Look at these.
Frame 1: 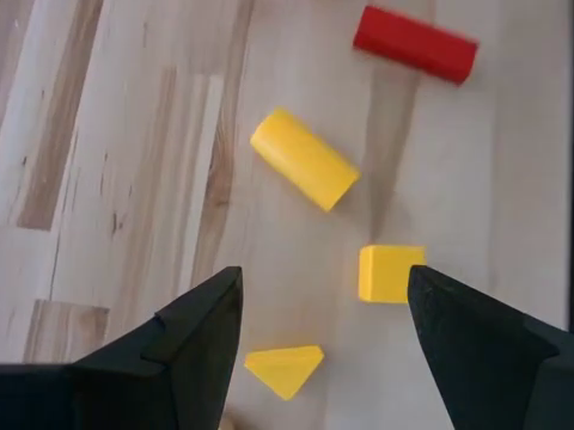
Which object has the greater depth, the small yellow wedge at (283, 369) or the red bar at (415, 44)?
the red bar
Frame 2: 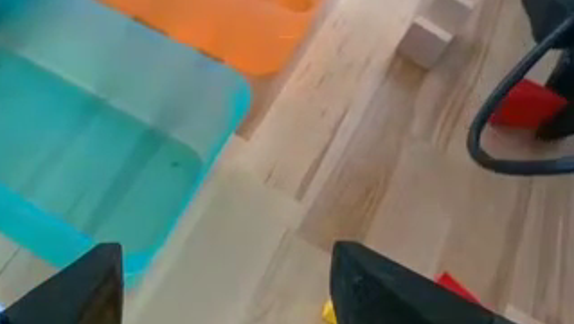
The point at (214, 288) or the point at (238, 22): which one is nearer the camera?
the point at (214, 288)
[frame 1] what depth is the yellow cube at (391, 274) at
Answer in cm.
~20.2cm
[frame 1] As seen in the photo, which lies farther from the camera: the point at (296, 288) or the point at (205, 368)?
the point at (296, 288)
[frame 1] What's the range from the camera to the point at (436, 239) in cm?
~23.4cm
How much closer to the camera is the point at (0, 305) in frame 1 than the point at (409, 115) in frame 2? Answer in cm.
20.2cm
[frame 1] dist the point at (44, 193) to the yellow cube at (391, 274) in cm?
~21.0cm
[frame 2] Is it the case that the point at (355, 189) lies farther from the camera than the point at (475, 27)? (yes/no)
no
